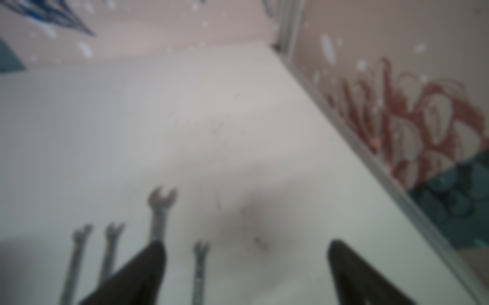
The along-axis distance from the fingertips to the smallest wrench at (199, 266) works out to 4.6 cm.
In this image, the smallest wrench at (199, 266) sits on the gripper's left.
